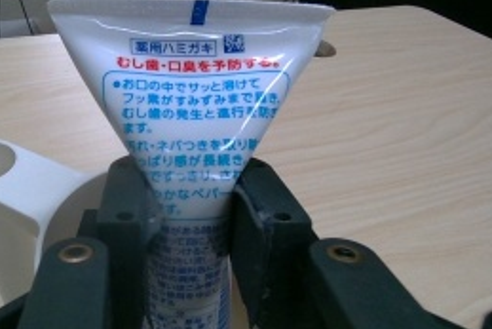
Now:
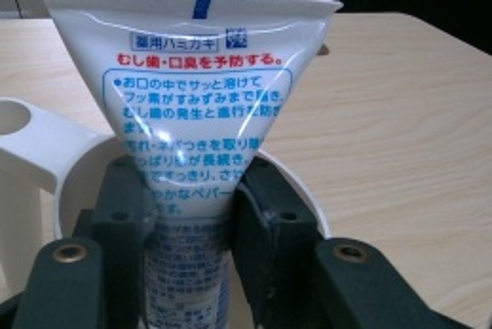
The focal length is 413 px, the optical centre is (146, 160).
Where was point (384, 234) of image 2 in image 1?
[394, 247]
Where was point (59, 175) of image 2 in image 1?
[42, 221]
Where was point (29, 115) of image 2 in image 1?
[14, 157]
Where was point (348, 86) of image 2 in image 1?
[356, 88]
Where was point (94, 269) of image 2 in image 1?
on the gripper
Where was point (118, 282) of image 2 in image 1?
on the gripper
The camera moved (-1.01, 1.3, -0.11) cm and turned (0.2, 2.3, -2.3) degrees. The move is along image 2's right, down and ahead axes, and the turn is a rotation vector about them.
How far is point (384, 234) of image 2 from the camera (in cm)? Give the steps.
In image 1: (394, 247)
Lens distortion: small
Without the rotation = (394, 247) rotated by (-0.2, -2.3, 2.3) degrees = (369, 256)
Shift in y = 256 − 234 = 22 px
Pixels from centre = 256 − 160 = 96 px
Depth = (focal length × move down − pixels from centre × move ahead) ÷ shift = (413 × 1.3 − 96 × (-0.11)) ÷ 22 = (536.9 − (-10.56)) ÷ 22 = 547.46 ÷ 22 = 24.9 cm
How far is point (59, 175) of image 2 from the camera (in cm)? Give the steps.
In image 1: (42, 221)
Lens distortion: small
Without the rotation = (42, 221) rotated by (-0.2, -2.3, 2.3) degrees = (22, 219)
Shift in y = 219 − 175 = 44 px
Pixels from centre = 219 − 160 = 59 px
Depth = (focal length × move down − pixels from centre × move ahead) ÷ shift = (413 × 1.3 − 59 × (-0.11)) ÷ 44 = (536.9 − (-6.49)) ÷ 44 = 543.39 ÷ 44 = 12.3 cm
